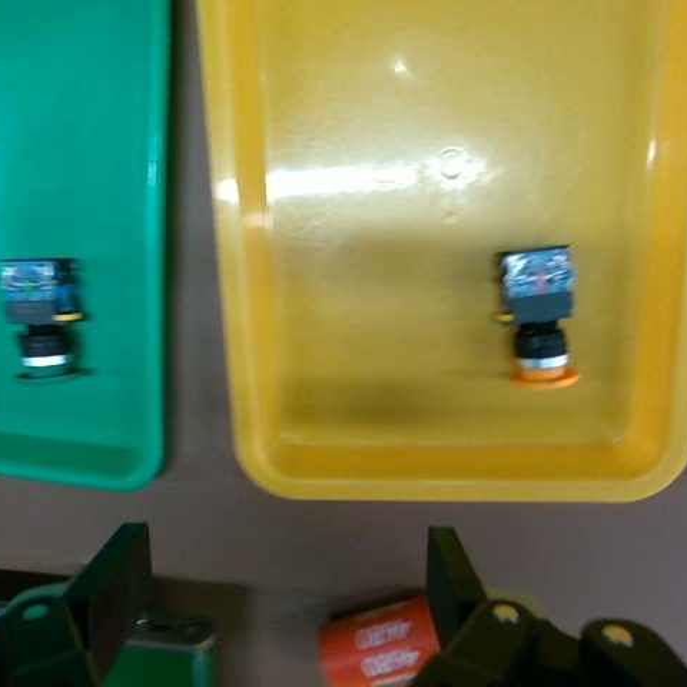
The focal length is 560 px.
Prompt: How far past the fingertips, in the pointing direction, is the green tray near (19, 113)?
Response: Around 19.4 cm forward.

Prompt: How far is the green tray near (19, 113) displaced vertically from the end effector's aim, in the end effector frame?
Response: Roughly 18.0 cm up.

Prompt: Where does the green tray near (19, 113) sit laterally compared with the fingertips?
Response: I'd say 17.7 cm to the left.

